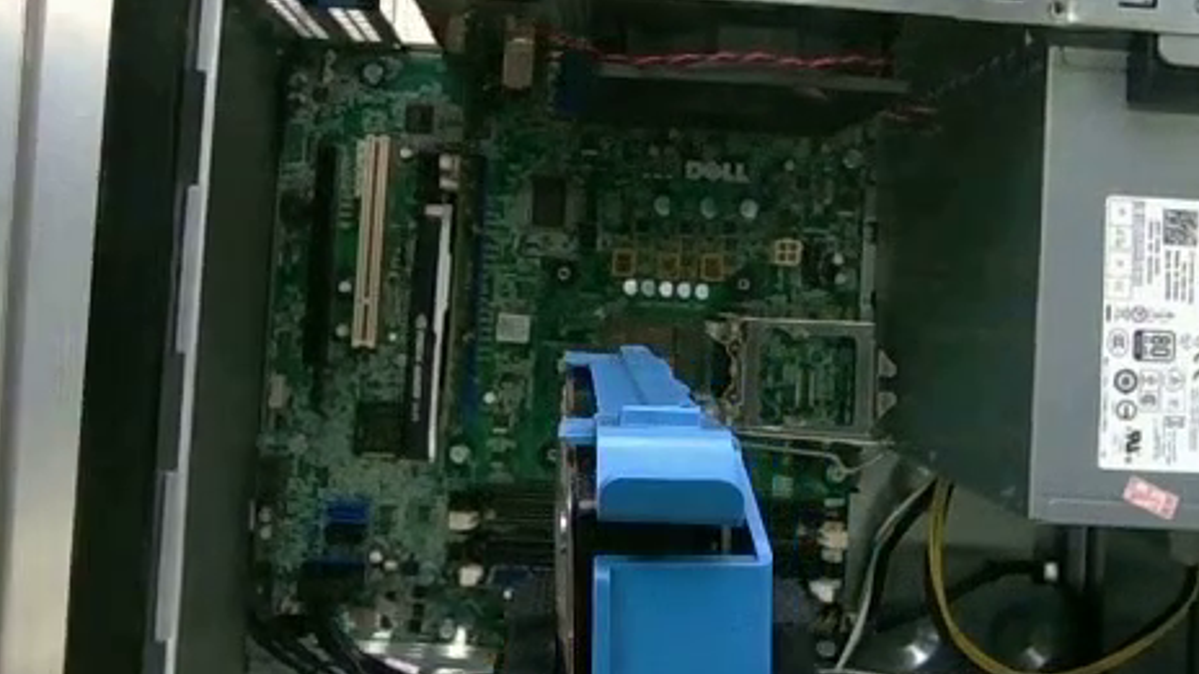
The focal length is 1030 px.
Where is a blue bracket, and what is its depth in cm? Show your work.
Location: (680, 621)
Opposite edges: (595, 577), (767, 561)
Size in pixels = sqrt((767 - 595)^2 + (577 - 561)^2) = 173 px
True size: about 2.0 cm
Depth = focal length * true size / size in pixels = 1030 * 2.0 / 173 = 11.9 cm
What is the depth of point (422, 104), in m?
0.43
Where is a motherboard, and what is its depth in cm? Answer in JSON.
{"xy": [417, 311], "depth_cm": 35.5}
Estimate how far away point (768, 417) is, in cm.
42.4
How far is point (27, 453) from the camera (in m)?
0.44
